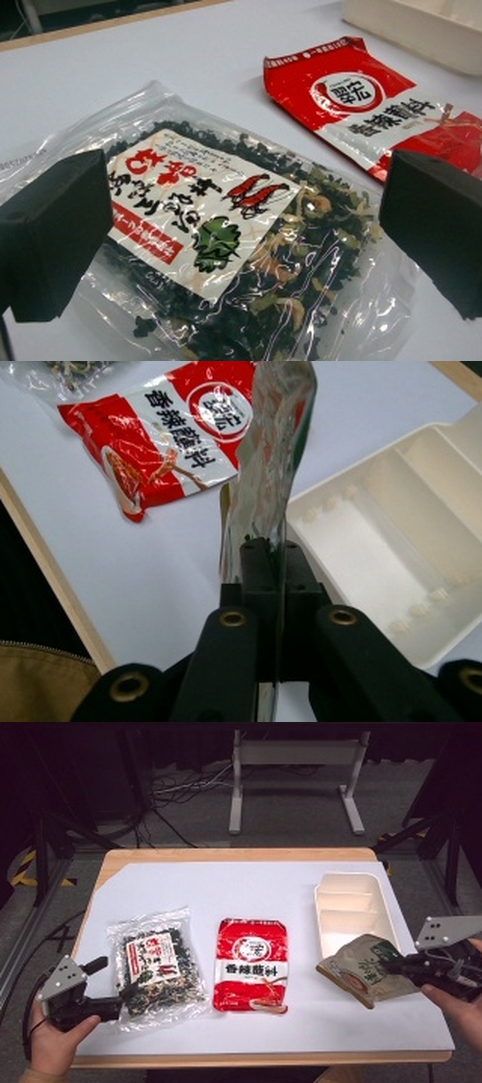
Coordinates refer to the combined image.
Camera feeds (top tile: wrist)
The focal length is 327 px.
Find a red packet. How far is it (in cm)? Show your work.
Location: (389, 113)
Opposite edges: (283, 56), (480, 177)
Apparent size = √((480 - 283)² + (177 - 56)²) = 231 px
True size ≈ 21.1 cm
Depth = focal length · true size / apparent size = 327 · 21.1 / 231 = 29.9 cm
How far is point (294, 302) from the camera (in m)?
0.162
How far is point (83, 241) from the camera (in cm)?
8.0
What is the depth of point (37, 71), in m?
0.343
